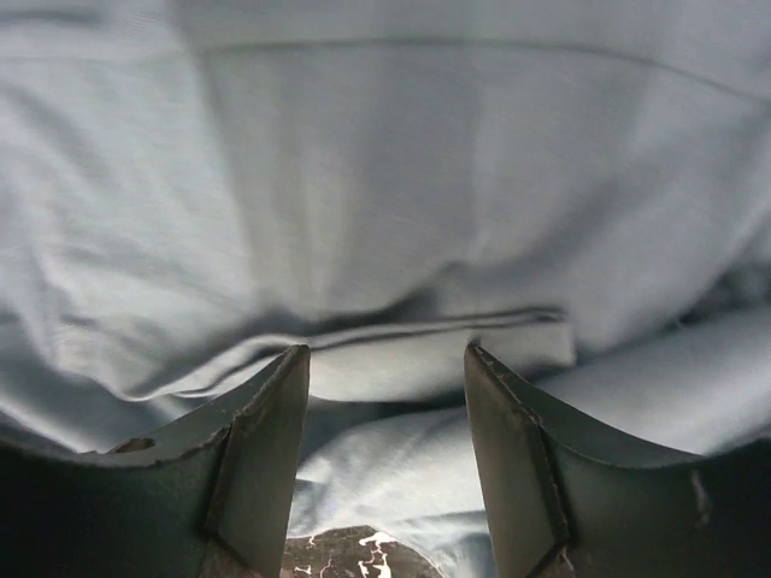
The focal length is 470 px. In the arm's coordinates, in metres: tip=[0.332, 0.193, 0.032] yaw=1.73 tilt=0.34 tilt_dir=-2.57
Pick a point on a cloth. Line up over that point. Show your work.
Cloth: at (239, 180)
Spot straight below the gripper: (392, 324)
Gap right in the picture: about -0.047 m
Gap up in the picture: about 0.048 m
Picture right, in the arm's axes = (cos(yaw), sin(yaw)) = (cos(1.73), sin(1.73)) = (-0.159, 0.987)
Picture up, in the arm's axes = (-sin(yaw), cos(yaw)) = (-0.987, -0.159)
Move = gap right * picture right + gap up * picture up = -0.047 * (-0.159, 0.987) + 0.048 * (-0.987, -0.159) = (-0.040, -0.054) m
Goal = tip + move = (0.332, 0.193) + (-0.040, -0.054) = (0.292, 0.139) m
Distance to move = sqrt((-0.040)^2 + (-0.054)^2) = 0.067 m
Already lined up (within 0.02 m)? 0.067 >= 0.02, so no
